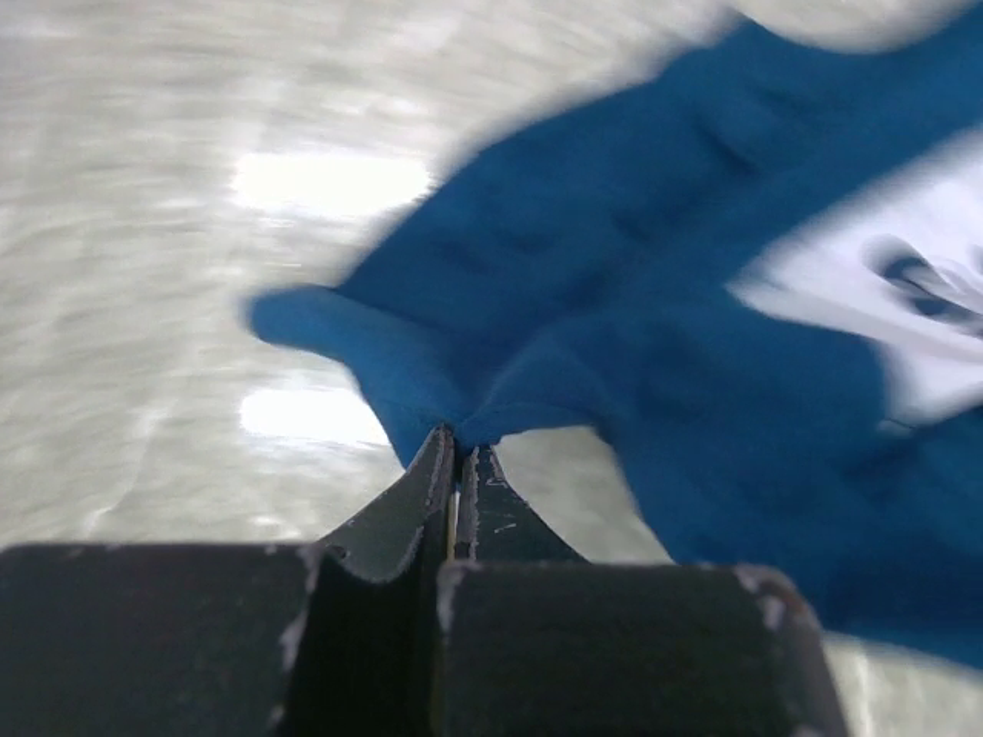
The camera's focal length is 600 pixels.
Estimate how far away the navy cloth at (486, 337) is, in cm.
29.5
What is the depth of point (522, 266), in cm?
28.6
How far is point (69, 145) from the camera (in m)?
0.28
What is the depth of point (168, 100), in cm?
28.0
